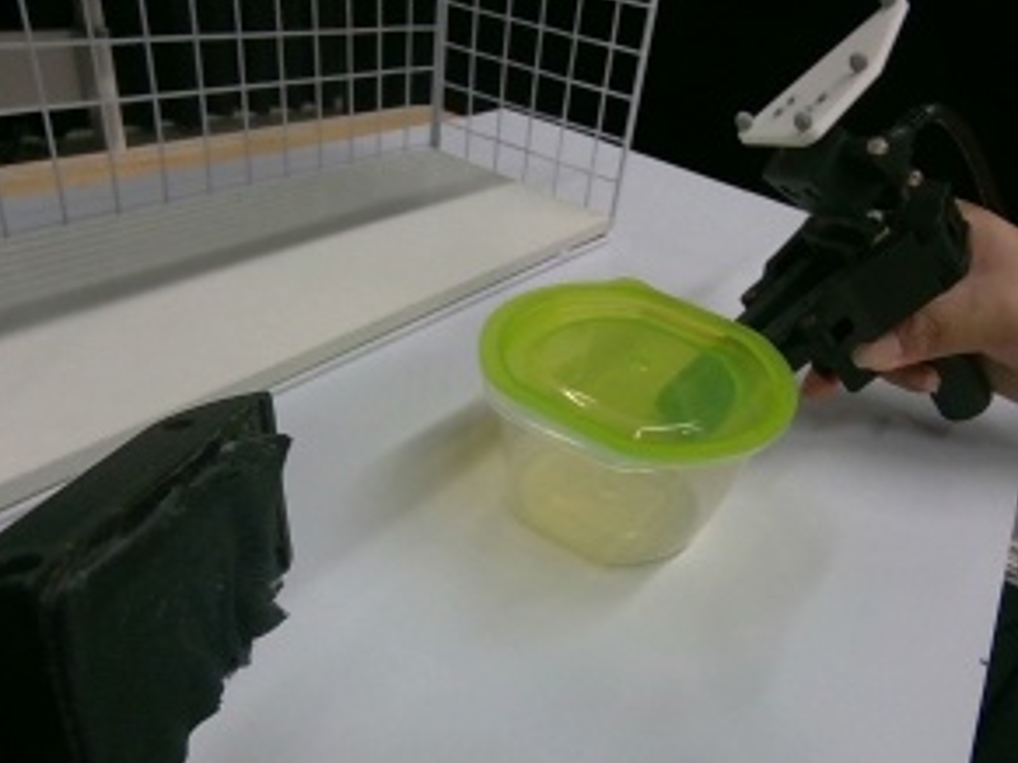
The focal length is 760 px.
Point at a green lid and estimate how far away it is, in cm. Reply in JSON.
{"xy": [624, 369], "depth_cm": 28.0}
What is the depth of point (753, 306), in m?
0.326
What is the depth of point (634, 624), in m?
0.239
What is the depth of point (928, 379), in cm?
32.8
